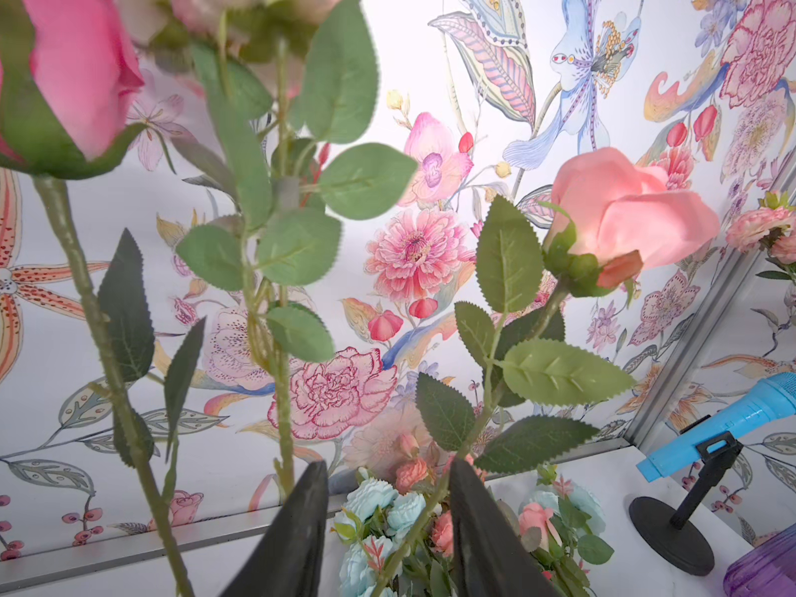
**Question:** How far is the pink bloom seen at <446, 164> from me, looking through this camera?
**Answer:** approx. 35.1 centimetres

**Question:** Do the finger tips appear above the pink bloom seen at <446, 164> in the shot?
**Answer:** no

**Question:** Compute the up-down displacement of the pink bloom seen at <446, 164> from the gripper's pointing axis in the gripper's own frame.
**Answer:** up: 4.0 centimetres

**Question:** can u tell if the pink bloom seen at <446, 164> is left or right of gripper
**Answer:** right

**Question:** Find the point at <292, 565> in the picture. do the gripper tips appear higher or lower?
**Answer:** higher

